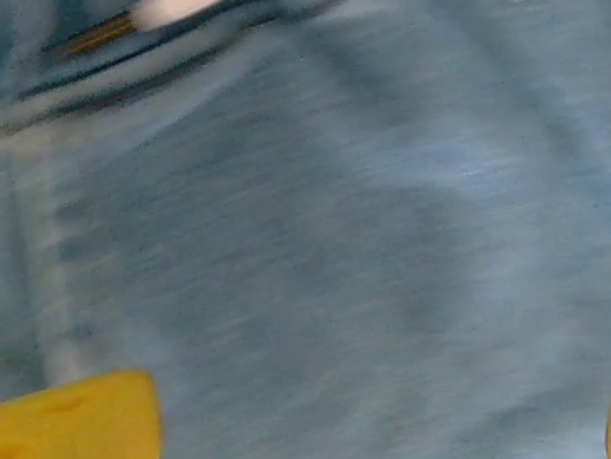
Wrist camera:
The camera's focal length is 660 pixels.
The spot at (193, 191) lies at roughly 17.3 centimetres from the camera.
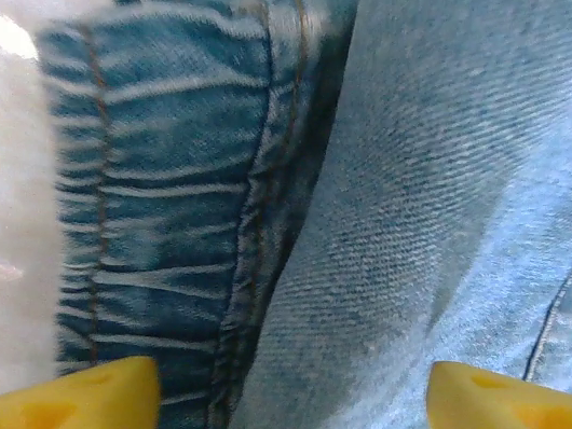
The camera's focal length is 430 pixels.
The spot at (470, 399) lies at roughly 7.3 centimetres from the camera.
